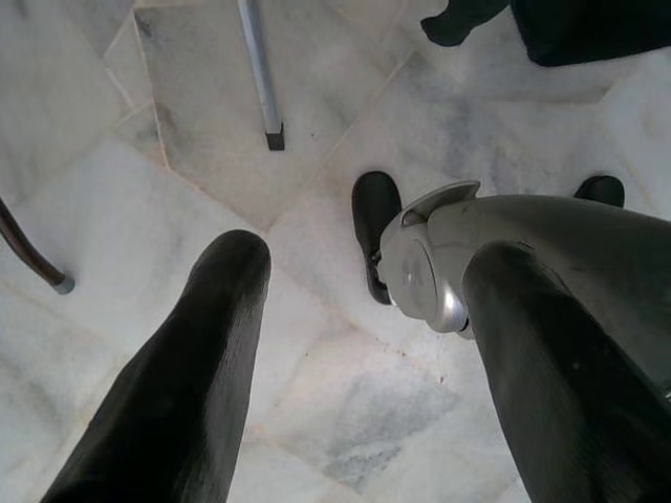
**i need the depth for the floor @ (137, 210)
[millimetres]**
592 millimetres, roughly.

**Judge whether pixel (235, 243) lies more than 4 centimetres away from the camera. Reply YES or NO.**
YES

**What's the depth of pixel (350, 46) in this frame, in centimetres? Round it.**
Looks like 56 centimetres.

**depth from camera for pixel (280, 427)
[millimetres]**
Pixel (280, 427) sits about 662 millimetres away.

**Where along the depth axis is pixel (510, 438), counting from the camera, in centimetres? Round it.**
8 centimetres, roughly.

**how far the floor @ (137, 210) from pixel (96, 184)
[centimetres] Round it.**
Roughly 6 centimetres in a straight line.

